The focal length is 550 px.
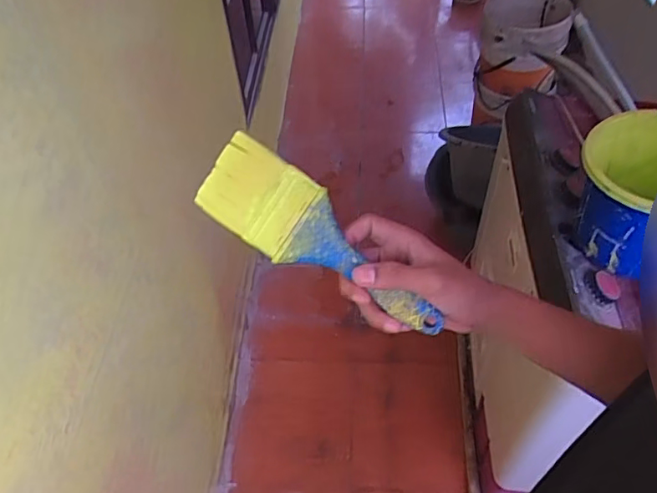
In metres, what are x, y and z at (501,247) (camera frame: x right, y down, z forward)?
(0.394, 0.003, 1.247)

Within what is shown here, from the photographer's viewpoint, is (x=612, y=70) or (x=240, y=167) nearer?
(x=240, y=167)

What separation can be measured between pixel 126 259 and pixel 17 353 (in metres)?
0.42

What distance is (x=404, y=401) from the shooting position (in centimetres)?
175.7

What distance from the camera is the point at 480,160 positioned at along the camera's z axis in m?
1.71

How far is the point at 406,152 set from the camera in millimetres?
2647

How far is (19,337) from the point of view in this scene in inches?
26.51

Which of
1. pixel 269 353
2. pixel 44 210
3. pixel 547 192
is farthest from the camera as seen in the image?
pixel 269 353

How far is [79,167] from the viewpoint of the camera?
844mm

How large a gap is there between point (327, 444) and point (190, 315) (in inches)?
24.01

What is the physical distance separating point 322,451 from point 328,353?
0.33 meters

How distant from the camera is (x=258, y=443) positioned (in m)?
1.73

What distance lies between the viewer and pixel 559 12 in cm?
201.8

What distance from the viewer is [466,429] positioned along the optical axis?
63.85 inches

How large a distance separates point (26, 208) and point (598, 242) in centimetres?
84.3

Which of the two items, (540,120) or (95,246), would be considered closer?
(95,246)

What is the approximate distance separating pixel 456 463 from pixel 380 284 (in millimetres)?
1392

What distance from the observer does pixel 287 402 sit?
1.81m

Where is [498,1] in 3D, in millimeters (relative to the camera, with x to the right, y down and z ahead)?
(613, -884, 1968)

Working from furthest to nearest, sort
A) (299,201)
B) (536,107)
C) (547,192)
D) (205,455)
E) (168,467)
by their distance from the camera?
(205,455)
(168,467)
(536,107)
(547,192)
(299,201)

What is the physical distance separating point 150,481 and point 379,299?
1.05m

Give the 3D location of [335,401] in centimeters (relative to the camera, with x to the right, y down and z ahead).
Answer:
(2.3, 51.1, 179.9)

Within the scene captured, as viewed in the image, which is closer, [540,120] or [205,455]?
[540,120]
